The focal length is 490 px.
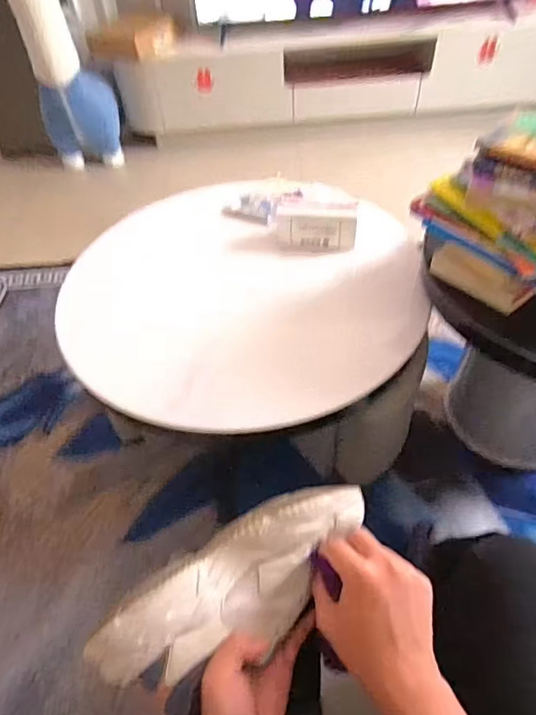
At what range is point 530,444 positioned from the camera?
3.828ft

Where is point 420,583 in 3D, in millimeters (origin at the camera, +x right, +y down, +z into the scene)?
(130, 193, 416)

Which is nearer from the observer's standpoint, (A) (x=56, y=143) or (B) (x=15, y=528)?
(B) (x=15, y=528)

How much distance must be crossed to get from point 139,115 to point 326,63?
34.05 inches

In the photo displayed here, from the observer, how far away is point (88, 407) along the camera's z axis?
1.355 metres

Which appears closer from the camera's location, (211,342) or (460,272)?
(460,272)

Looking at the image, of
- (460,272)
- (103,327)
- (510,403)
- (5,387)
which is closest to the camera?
(460,272)

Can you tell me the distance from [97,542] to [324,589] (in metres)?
0.848

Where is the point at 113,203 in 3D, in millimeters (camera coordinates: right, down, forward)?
(-783, -774, 2517)

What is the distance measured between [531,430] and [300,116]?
1818 mm

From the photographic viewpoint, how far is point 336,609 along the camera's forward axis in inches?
16.17

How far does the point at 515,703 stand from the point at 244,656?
0.899 ft

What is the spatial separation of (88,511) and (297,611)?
0.863 meters

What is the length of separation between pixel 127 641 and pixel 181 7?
2.623 meters

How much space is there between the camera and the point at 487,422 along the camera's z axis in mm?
1200

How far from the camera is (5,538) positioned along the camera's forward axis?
1.134m

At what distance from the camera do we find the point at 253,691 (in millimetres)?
418

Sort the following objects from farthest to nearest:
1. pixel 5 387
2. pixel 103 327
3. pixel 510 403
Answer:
pixel 5 387, pixel 510 403, pixel 103 327

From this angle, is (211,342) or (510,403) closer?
(211,342)

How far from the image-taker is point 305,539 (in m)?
0.469

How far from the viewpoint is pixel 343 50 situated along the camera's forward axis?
219.1 cm

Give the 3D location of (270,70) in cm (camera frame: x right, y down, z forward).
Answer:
(0.9, -123.6, 219.5)

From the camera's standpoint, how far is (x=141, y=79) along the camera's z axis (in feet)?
7.152
